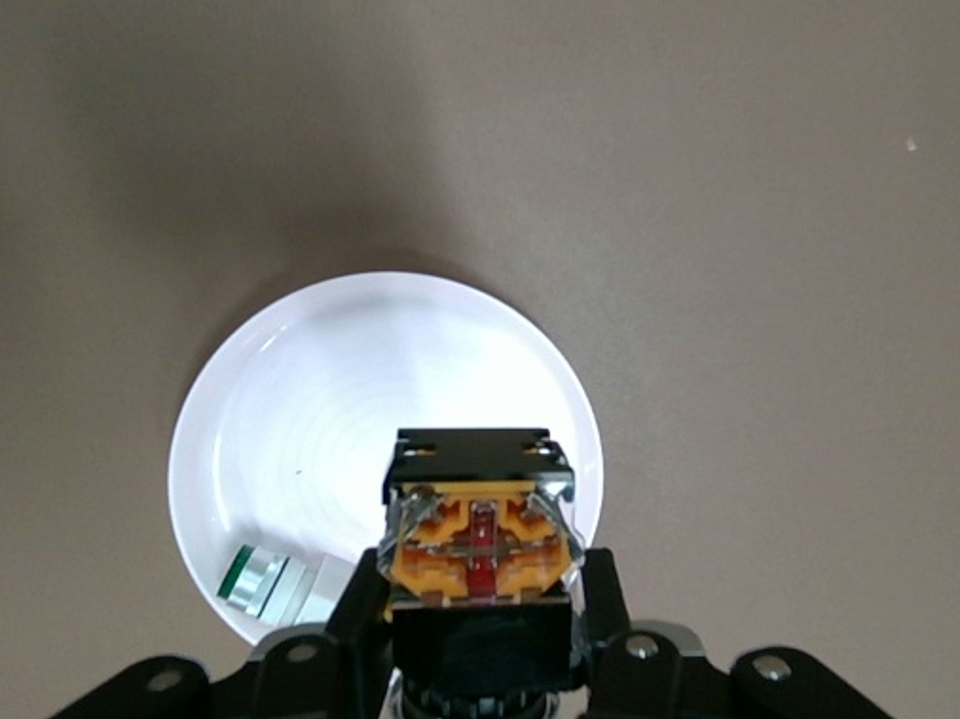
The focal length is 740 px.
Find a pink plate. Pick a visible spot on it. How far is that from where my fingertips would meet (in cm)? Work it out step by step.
Where the fingertips would meet: at (486, 585), depth: about 16.4 cm
Pink plate: at (361, 393), depth: about 32.2 cm
Ahead = object depth - fingertip depth = 32.2 - 16.4 = 15.8 cm
Right of the fingertips: about -6.5 cm
Down from the fingertips: about -2.7 cm
Straight-line distance = sqrt(ahead^2 + right^2 + down^2) = sqrt(15.8^2 + (-6.5)^2 + (-2.7)^2) = 17.3 cm
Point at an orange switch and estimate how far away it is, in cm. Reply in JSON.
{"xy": [480, 539], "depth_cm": 13.2}
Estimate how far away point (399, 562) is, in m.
0.130
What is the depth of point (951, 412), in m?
0.363
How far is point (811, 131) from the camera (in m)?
0.337
